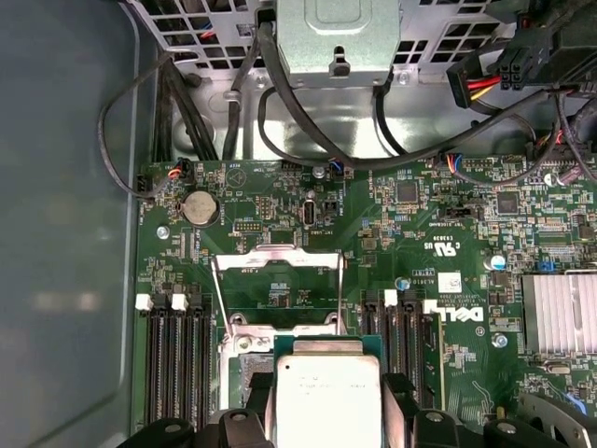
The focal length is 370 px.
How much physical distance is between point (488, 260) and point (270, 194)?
5.15 inches

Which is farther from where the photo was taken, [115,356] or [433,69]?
[433,69]

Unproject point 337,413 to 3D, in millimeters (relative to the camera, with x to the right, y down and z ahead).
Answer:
(16, 74, 148)

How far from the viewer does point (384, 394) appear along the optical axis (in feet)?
0.48

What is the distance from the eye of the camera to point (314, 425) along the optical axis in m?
0.15

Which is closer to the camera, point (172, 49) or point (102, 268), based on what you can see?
point (102, 268)

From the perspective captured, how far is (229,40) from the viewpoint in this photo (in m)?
0.21

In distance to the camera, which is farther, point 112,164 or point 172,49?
point 172,49

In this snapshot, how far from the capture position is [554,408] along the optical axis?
0.513ft

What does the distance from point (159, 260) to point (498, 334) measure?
20.0 centimetres

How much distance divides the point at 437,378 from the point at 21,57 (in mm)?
232

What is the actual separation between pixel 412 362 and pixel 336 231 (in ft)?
0.28

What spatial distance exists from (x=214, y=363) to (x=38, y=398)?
8.7 cm

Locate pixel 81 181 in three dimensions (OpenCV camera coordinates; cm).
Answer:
(-10.4, -2.3, 17.7)

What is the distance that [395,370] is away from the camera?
20.5 centimetres

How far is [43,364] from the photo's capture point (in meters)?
0.15

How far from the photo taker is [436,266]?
0.21 meters

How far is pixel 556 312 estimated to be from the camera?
198mm

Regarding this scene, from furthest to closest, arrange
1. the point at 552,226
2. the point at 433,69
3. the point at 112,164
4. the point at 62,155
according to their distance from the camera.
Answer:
the point at 433,69 > the point at 552,226 > the point at 112,164 > the point at 62,155

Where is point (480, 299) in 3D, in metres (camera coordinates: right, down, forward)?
(0.105, 0.040, 0.210)

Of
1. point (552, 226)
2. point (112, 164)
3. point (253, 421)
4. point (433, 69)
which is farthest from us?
point (433, 69)

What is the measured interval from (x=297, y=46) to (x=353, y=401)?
5.64 inches

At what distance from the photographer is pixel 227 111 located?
249 millimetres
